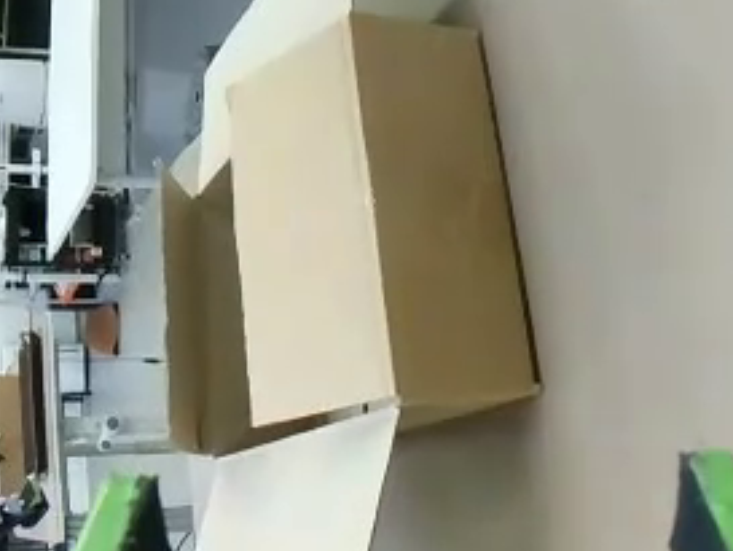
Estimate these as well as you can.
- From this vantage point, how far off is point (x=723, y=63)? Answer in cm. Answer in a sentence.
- The z-distance from the camera to point (x=723, y=63) is 45.2 cm.
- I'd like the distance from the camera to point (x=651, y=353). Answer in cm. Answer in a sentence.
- The z-distance from the camera to point (x=651, y=353) is 50.1 cm.
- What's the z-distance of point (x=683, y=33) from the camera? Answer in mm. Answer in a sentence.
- The estimated depth of point (x=683, y=33) from the camera is 475 mm.
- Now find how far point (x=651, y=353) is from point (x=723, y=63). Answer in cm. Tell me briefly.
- Straight-line distance, point (x=723, y=63) to point (x=651, y=353): 15.6 cm.
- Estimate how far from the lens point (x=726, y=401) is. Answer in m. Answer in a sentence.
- Looking through the camera, point (x=726, y=401) is about 0.452 m away.
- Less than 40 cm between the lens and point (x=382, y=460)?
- no
